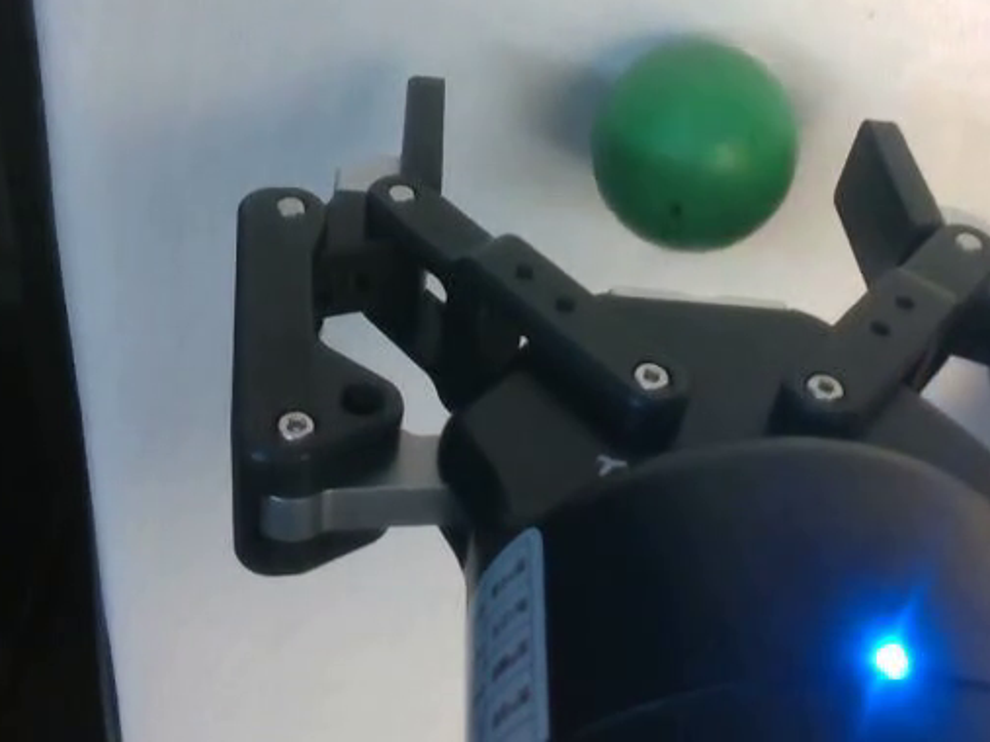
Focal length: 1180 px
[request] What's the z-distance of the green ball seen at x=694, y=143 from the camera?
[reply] 23.2 cm, roughly.
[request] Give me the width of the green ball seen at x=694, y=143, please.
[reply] Best guess: 4.1 cm.
